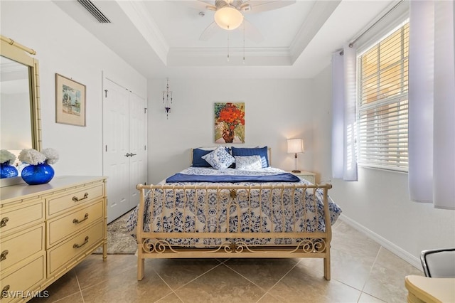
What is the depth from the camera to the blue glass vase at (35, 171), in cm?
146.7
